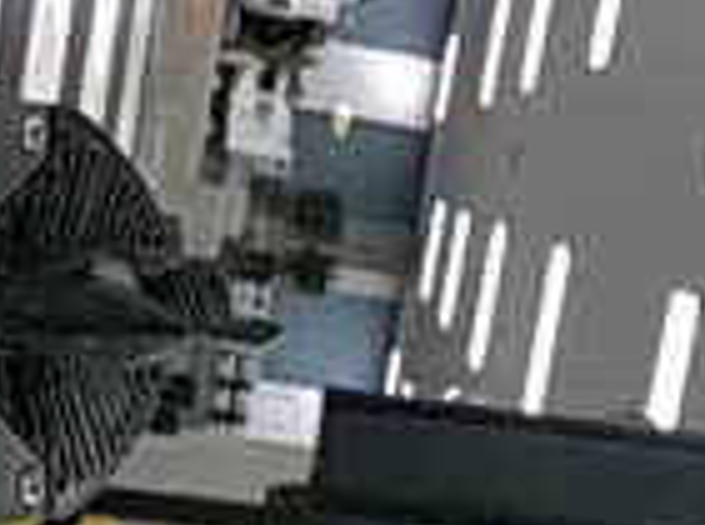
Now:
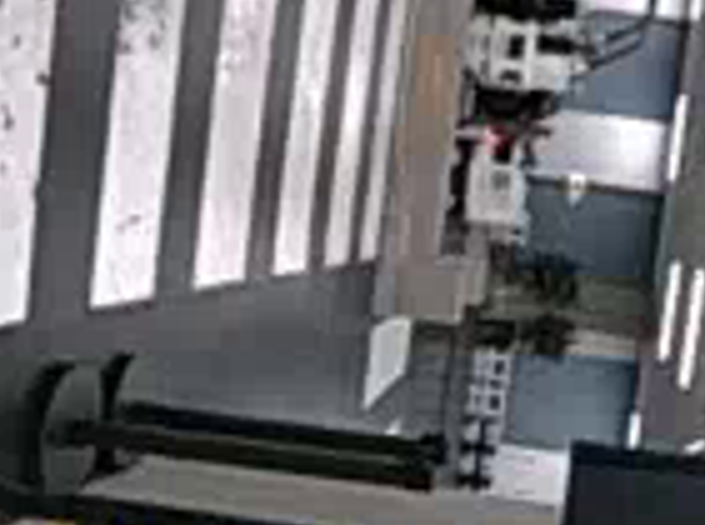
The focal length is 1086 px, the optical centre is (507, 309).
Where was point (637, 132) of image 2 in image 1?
[406, 68]
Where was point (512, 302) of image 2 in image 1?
[273, 236]
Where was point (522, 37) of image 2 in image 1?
out of view
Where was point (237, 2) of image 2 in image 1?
out of view
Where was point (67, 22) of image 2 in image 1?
out of view
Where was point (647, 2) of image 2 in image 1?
out of view
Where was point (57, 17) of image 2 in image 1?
out of view
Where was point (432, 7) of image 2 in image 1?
out of view
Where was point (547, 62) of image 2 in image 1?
out of view
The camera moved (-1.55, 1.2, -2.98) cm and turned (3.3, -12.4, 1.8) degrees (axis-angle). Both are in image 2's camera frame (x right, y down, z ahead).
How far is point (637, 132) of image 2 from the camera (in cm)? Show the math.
Match in image 1: (406, 68)
Lens distortion: small
Without the rotation = (406, 68) rotated by (-3.3, 12.4, -1.8) degrees = (635, 132)
Shift in x = 635 - 637 = -2 px, too small to triangulate
Depth by eye: about 1142.6 cm
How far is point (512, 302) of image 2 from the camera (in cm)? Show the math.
Match in image 1: (273, 236)
Lens distortion: small
Without the rotation = (273, 236) rotated by (-3.3, 12.4, -1.8) degrees = (511, 303)
Shift in x = 511 - 512 = -1 px, too small to triangulate
Depth by eye: about 1155.1 cm
